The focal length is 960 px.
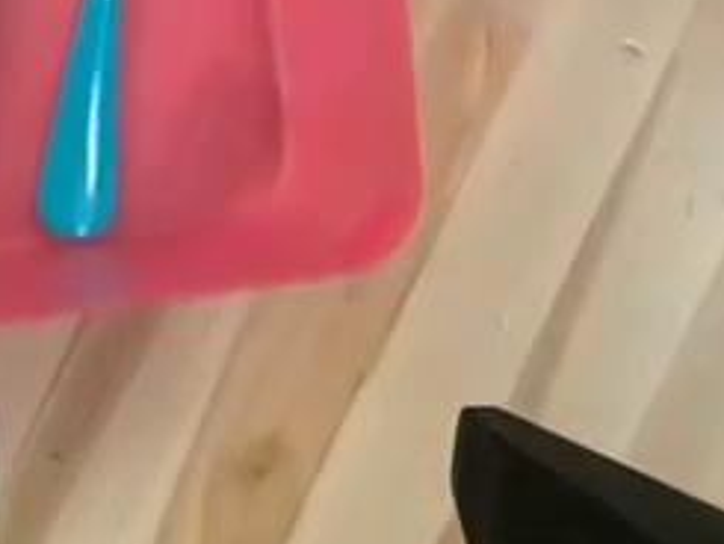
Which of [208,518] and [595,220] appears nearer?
[208,518]

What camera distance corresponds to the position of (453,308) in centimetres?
30.2

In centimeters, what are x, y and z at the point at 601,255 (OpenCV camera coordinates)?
(7.1, -0.5, 31.8)

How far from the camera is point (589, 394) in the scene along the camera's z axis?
0.324m

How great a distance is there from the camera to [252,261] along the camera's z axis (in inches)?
10.12

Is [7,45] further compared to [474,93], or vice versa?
[474,93]

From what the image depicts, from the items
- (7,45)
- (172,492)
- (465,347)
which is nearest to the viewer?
(7,45)

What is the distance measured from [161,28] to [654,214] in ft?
0.536

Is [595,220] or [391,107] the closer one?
[391,107]

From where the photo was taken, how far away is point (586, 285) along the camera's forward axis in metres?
0.318

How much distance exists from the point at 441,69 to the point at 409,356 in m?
0.085

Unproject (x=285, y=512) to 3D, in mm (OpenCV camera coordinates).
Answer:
(-24, 73, 291)

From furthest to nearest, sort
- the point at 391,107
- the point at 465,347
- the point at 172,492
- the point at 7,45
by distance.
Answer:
the point at 465,347, the point at 172,492, the point at 7,45, the point at 391,107

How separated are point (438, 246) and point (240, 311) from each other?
0.063 meters

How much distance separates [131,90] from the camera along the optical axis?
256 mm

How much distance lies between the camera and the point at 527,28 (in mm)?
297

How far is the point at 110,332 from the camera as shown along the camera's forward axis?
26.4 cm

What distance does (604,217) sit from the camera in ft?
1.037

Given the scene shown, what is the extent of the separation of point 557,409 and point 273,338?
0.096 m

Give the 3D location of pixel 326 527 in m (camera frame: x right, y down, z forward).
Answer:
(-0.012, 0.078, 0.297)

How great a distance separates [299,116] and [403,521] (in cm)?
12.9

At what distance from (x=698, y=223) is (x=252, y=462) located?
0.158 meters

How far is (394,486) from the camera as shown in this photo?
30.4 centimetres
